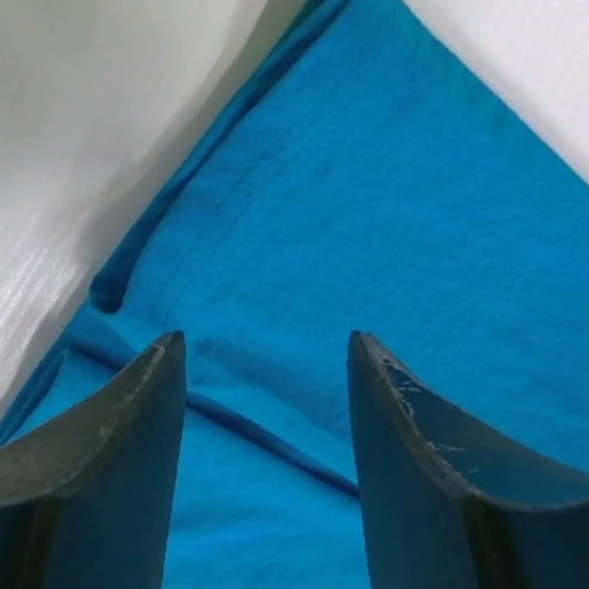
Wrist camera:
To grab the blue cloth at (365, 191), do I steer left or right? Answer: Right.
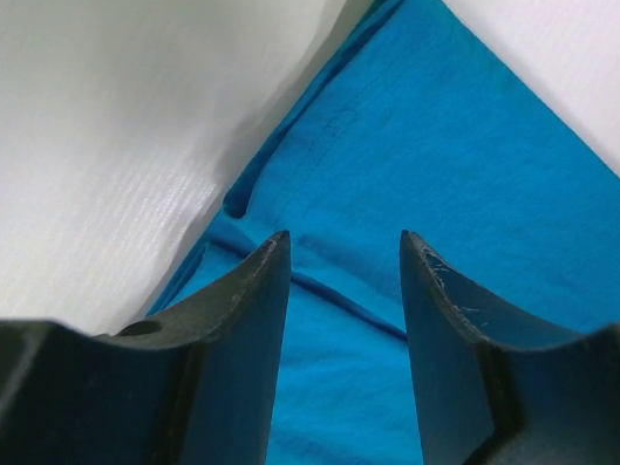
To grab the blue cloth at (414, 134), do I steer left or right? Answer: Right.
